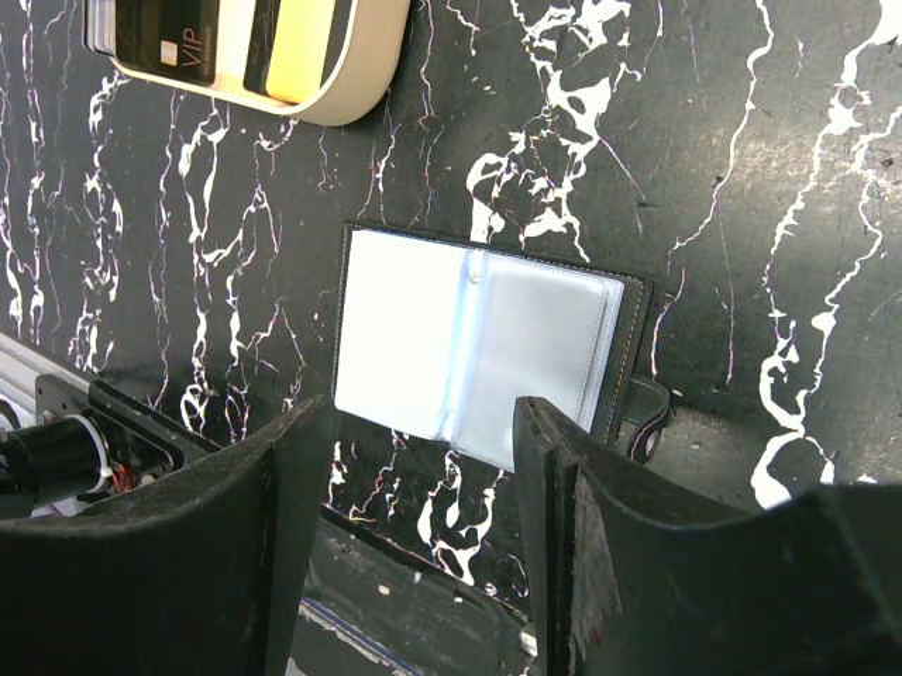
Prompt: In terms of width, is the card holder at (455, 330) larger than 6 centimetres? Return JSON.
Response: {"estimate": true}

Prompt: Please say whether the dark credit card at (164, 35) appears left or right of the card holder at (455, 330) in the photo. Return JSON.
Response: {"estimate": "left"}

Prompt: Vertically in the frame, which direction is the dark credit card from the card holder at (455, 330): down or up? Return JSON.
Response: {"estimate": "up"}

